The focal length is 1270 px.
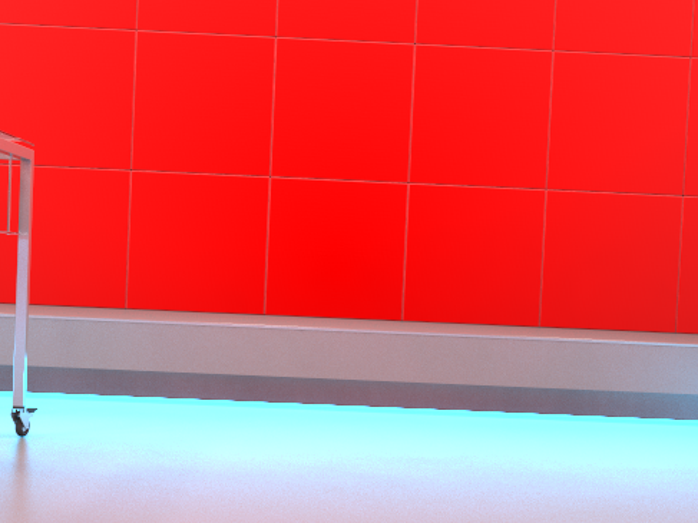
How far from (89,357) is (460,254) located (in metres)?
1.47

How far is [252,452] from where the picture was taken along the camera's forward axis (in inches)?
115

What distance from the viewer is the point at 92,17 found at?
4596 millimetres

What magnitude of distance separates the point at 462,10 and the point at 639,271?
114 centimetres

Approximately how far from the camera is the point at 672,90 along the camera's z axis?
4619 millimetres

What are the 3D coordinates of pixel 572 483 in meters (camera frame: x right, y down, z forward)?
(0.47, 0.47, 2.66)

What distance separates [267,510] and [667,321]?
2734 millimetres

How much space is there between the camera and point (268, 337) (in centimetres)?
380

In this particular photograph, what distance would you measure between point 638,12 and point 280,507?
9.71 ft

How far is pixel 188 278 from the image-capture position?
181 inches

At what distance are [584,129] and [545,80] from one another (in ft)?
0.74

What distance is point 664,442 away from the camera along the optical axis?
3426 millimetres

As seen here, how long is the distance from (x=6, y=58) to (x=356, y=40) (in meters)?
1.25

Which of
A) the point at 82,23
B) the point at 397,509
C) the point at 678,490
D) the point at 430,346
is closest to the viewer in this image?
the point at 397,509

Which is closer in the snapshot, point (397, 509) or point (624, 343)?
point (397, 509)

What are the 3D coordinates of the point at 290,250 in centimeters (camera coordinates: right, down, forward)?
(-21, -4, 460)

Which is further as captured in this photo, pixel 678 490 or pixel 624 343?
pixel 624 343

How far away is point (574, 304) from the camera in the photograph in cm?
461

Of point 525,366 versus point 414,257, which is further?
point 414,257

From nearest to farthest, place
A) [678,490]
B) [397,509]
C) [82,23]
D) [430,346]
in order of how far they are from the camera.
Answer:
1. [397,509]
2. [678,490]
3. [430,346]
4. [82,23]

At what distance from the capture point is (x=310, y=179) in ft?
15.1

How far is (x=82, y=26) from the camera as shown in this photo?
4.60 metres

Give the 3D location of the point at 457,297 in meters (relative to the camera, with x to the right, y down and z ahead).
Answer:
(0.40, 0.13, 4.61)
